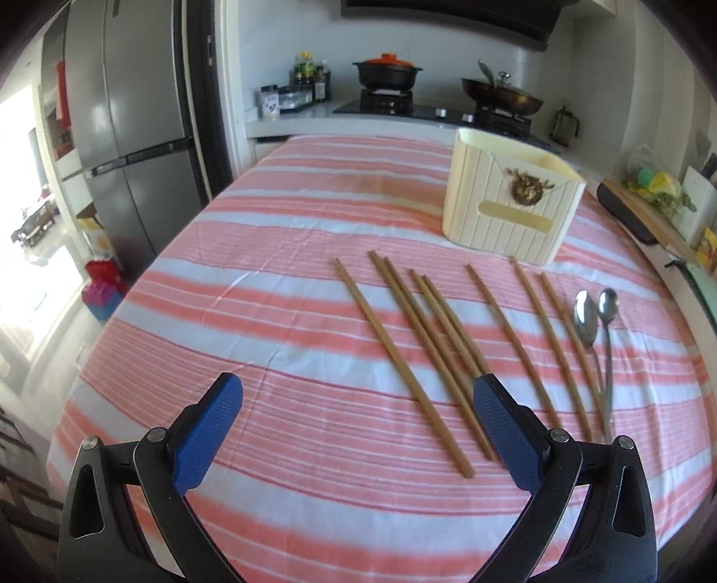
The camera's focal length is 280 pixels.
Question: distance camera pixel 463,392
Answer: By my estimate, pixel 463,392 is 0.189 metres from the camera.

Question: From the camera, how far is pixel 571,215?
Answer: The camera depth at pixel 571,215 is 0.239 metres.

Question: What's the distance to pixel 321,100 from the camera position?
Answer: Pixel 321,100 lies at roughly 0.950 metres from the camera.

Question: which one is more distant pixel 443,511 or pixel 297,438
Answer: Of pixel 443,511 and pixel 297,438, the more distant from the viewpoint is pixel 297,438.

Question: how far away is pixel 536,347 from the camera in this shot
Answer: Along the camera's viewing axis, pixel 536,347 is 0.214 metres out.

